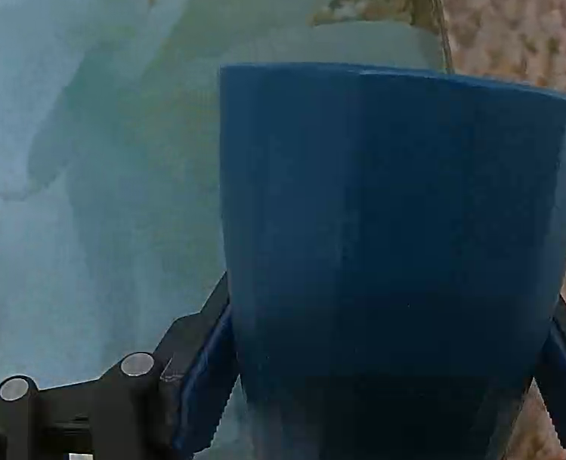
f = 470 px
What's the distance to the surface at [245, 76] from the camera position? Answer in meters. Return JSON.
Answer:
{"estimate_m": 0.067}
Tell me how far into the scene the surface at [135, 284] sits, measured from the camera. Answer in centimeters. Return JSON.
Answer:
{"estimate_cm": 13.7}
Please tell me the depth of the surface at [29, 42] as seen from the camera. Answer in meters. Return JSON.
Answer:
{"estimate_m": 0.125}
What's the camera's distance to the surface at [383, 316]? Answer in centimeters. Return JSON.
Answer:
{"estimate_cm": 6.8}
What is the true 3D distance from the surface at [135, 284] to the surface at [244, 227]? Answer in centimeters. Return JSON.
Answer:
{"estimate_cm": 7.4}
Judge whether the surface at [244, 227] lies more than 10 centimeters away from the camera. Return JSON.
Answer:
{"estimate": false}
